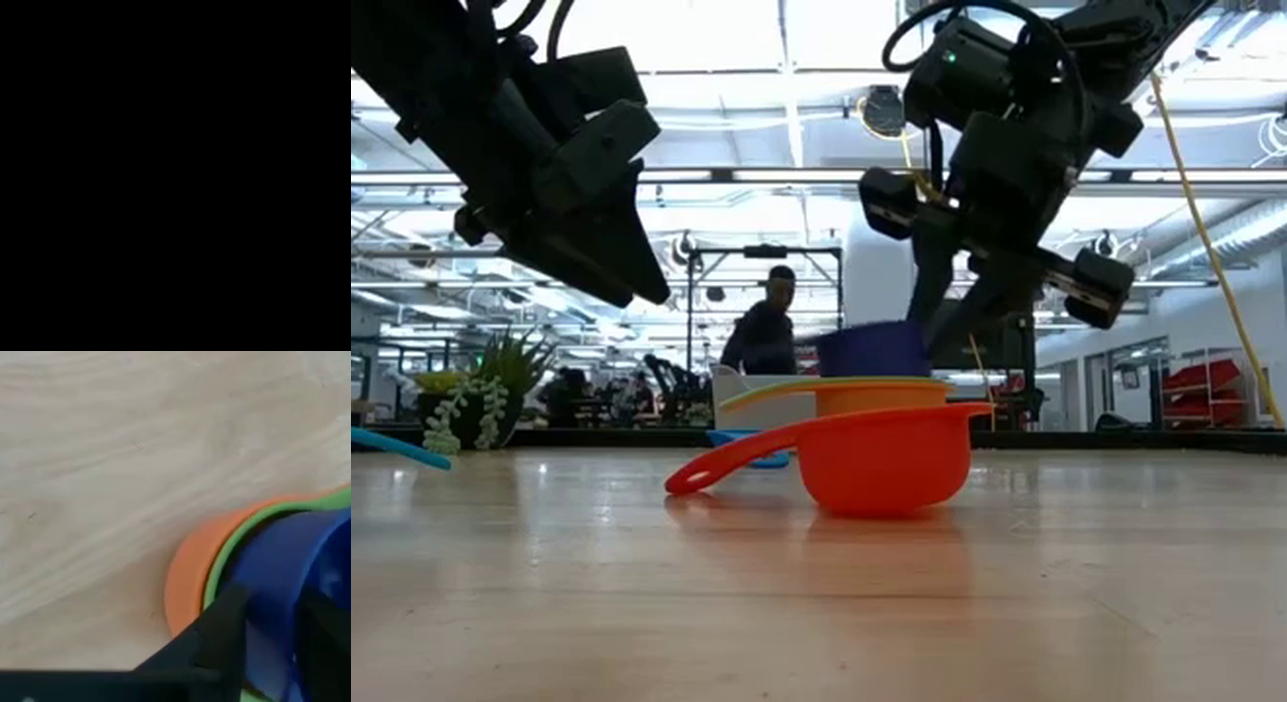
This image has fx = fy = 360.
Give the 3D distance separating the spot at pixel <66, 351> and the spot at pixel <9, 365>.
around 0.9 inches
How far does the spot at pixel <66, 351> lie from the point of view of this shot?
around 6.3 inches
how far between the spot at pixel <42, 655> and the spot at pixel <13, 615>
around 0.8 inches
Is it more than 3 inches from the camera to the spot at pixel <183, 388>? Yes or no?
yes
Please determine how far apart the spot at pixel <183, 388> and the spot at pixel <40, 570> are.
around 4.1 inches
Tell me the distance between the camera and the spot at pixel <95, 473>.
around 6.4 inches
please estimate depth for the spot at pixel <13, 615>
around 6.0 inches
I want to know how far the spot at pixel <42, 655> is from the camera.
around 6.1 inches
